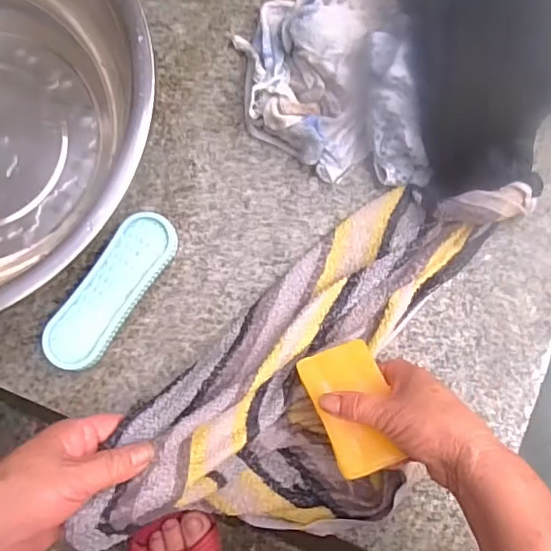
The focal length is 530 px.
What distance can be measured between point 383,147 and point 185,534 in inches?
16.01

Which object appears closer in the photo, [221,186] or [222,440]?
[222,440]

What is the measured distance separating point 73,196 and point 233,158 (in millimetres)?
158

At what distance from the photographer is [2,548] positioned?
11.96 inches

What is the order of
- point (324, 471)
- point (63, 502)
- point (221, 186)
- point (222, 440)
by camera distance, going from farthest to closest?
point (221, 186) → point (324, 471) → point (222, 440) → point (63, 502)

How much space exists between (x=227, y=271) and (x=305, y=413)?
14.8 centimetres

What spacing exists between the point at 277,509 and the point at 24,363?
10.32 inches

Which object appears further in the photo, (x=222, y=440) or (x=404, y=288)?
(x=404, y=288)

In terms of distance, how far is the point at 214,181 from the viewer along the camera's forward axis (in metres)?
0.516

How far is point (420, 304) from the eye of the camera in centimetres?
49.1

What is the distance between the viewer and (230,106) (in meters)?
0.532

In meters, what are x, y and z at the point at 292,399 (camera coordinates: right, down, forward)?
(0.015, 0.107, 0.461)

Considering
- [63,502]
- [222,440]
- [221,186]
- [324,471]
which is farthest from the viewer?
[221,186]

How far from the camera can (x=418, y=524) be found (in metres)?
0.465

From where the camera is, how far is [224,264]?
50.1 centimetres

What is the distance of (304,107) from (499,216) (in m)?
0.199

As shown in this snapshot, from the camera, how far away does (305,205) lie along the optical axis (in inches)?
20.19

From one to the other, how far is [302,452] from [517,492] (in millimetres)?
197

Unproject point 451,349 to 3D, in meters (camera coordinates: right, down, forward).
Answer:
(0.162, 0.068, 0.488)

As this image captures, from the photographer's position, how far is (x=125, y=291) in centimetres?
46.8

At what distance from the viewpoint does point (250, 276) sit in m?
0.500

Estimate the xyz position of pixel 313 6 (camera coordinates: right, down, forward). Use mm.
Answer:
(35, -244, 485)

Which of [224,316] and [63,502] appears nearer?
[63,502]
